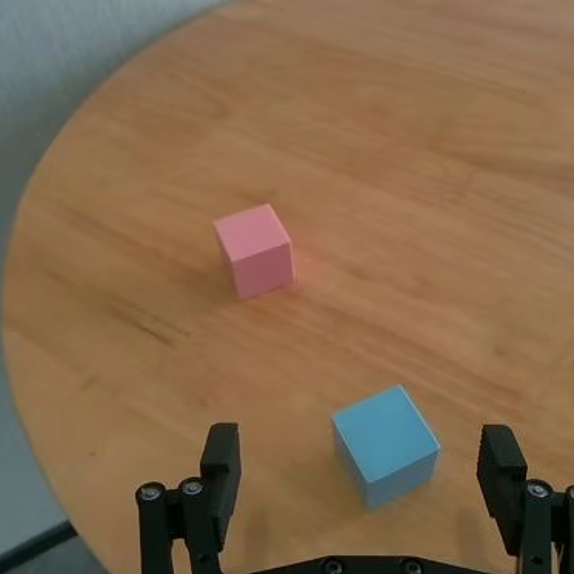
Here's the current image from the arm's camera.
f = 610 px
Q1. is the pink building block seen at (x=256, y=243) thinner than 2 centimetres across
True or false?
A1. False

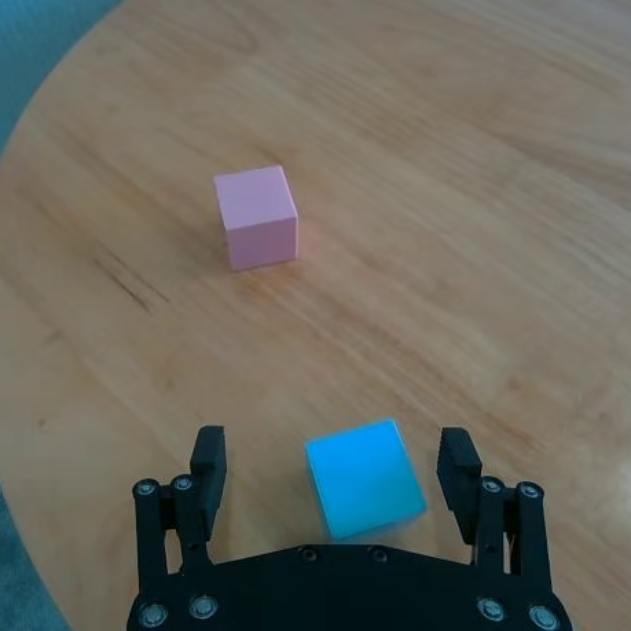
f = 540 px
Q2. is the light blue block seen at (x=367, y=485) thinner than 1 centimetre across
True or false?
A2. False

